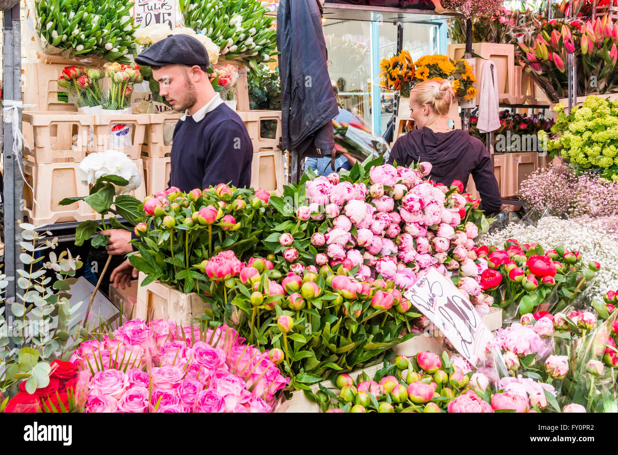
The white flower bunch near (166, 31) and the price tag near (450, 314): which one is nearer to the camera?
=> The price tag is nearer.
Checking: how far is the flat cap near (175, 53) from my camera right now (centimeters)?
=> It's roughly 283.7 centimeters from the lens.
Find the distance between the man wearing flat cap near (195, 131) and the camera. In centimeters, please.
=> It's 295.9 centimeters away.
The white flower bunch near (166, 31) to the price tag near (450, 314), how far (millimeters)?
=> 1875 millimeters or so.
